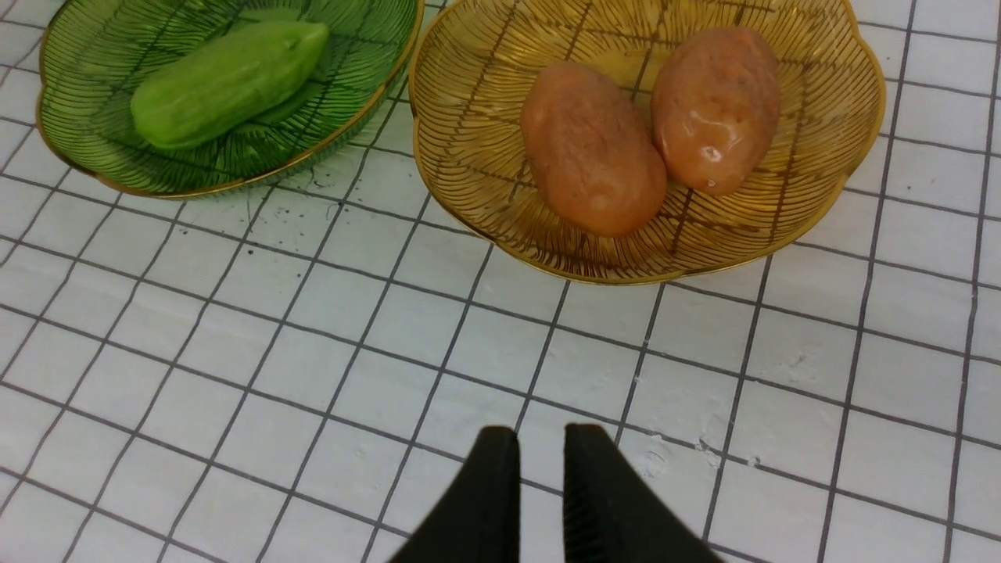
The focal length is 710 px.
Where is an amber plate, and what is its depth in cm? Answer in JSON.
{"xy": [491, 41], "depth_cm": 45.1}
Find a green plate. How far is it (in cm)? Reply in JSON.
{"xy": [113, 40], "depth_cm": 49.4}
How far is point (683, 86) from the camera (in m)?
0.35
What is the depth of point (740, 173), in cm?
35.5
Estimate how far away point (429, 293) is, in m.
0.39
